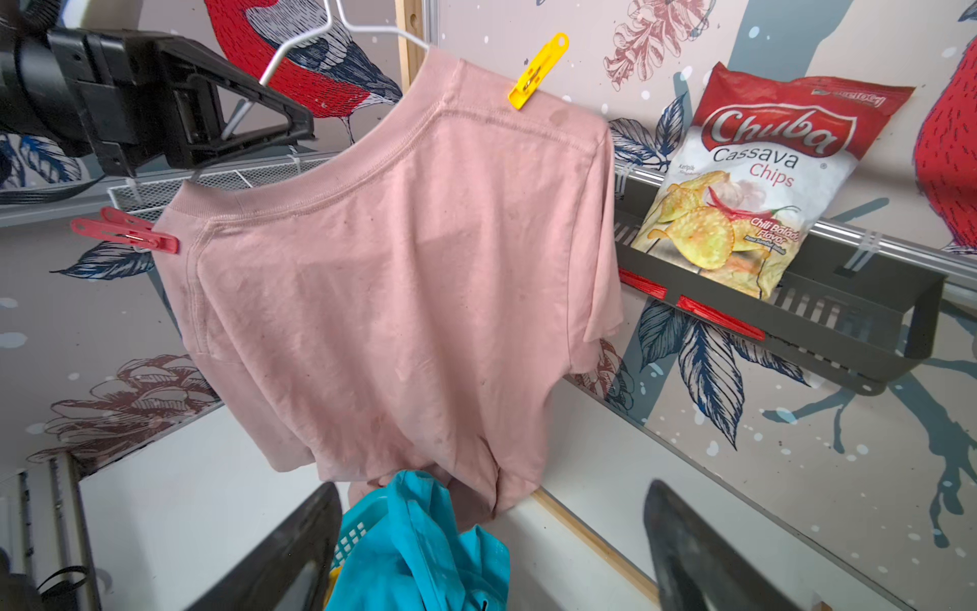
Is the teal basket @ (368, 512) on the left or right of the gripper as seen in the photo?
left
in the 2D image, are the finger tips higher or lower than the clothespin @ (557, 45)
Lower
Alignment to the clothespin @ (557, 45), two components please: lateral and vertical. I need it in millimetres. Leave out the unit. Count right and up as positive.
(45, 131)
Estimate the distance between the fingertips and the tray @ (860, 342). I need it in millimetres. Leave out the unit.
393
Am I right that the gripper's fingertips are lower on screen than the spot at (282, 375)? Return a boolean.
True
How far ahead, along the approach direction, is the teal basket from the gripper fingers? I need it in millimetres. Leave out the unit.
203
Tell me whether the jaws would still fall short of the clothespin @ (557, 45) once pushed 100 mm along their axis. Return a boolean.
True
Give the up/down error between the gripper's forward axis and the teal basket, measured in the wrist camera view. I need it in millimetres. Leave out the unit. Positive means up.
-313
